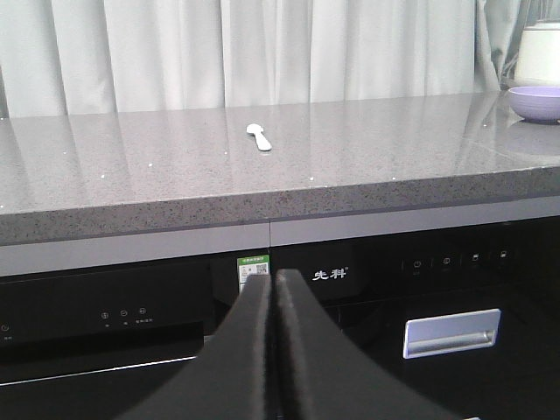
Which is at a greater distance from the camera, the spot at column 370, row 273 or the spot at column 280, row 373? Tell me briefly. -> The spot at column 370, row 273.
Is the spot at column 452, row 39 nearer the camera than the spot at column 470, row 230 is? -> no
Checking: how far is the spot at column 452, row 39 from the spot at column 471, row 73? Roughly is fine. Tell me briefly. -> About 11 centimeters.
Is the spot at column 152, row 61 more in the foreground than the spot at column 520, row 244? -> no
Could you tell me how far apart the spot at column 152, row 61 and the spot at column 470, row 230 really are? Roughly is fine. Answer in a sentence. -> It comes to 83 centimeters.
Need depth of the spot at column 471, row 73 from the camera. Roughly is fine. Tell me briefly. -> Roughly 122 centimeters.
